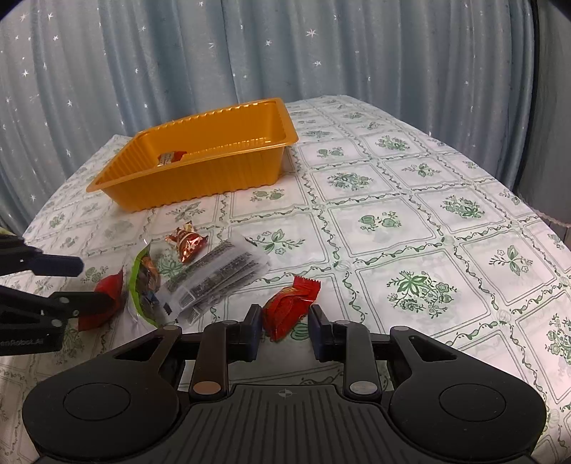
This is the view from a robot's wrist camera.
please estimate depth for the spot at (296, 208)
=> The camera is separated from the spot at (296, 208) by 277 millimetres.
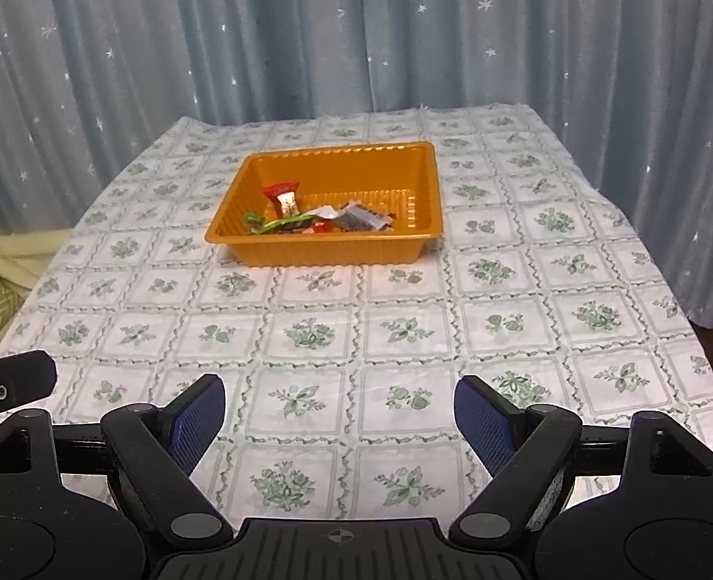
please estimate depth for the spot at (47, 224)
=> The camera is separated from the spot at (47, 224) by 1247 millimetres.
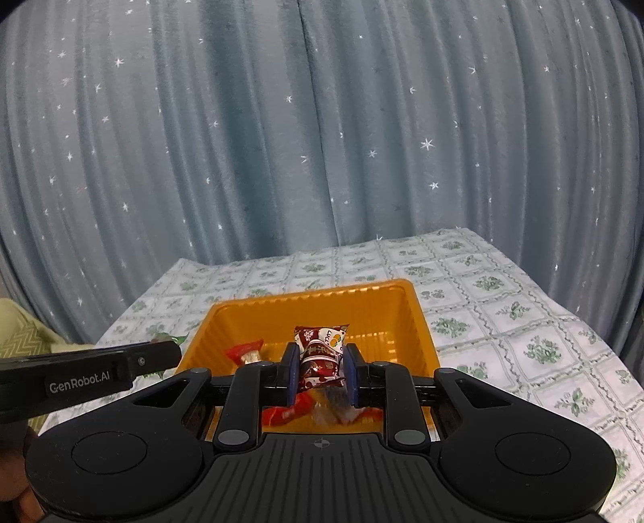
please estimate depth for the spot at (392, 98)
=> The camera is separated from the spot at (392, 98) by 618 millimetres.
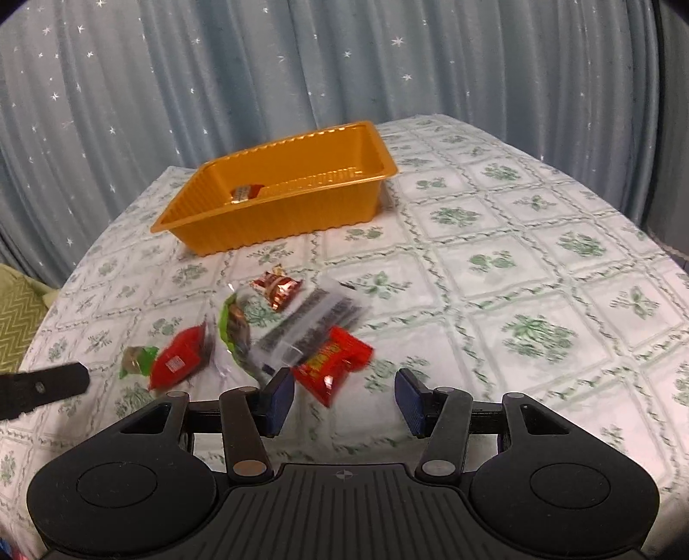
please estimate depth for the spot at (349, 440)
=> The camera is separated from the spot at (349, 440) by 167 millimetres.
